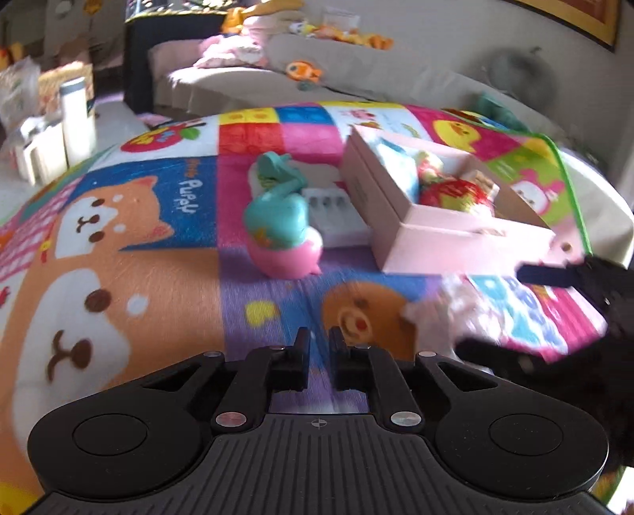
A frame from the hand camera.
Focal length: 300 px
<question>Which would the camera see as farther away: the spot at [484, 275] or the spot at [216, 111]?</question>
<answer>The spot at [216, 111].</answer>
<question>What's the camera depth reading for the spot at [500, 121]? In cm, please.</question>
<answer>79.5 centimetres.</answer>
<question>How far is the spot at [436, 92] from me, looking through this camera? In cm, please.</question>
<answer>102.4 centimetres.</answer>
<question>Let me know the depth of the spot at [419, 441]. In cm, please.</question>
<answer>5.2 centimetres.</answer>
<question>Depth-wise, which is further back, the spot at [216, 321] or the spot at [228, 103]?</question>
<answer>The spot at [228, 103].</answer>
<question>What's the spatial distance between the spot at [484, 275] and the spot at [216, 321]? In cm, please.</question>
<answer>25.2 centimetres.</answer>
